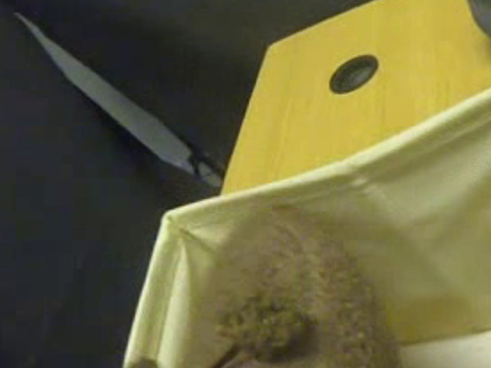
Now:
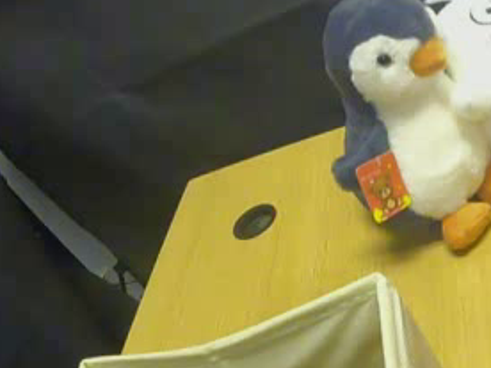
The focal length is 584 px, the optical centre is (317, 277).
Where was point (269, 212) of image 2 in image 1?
[370, 63]
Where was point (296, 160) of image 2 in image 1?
[394, 9]
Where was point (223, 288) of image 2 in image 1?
[324, 144]
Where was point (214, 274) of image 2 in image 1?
[312, 131]
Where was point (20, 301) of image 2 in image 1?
[91, 201]
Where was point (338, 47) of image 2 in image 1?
out of view
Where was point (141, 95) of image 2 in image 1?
out of view
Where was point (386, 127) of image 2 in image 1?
out of view
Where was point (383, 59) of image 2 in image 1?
out of view
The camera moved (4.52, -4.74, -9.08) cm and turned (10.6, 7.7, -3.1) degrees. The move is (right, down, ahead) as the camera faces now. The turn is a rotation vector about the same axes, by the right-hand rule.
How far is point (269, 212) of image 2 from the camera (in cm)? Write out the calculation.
Same point in image 1: (370, 63)
Lens distortion: too large to triangulate
Depth ≈ 69.4 cm
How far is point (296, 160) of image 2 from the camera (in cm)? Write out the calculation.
Same point in image 1: (394, 9)
Lens distortion: too large to triangulate
Depth ≈ 73.8 cm
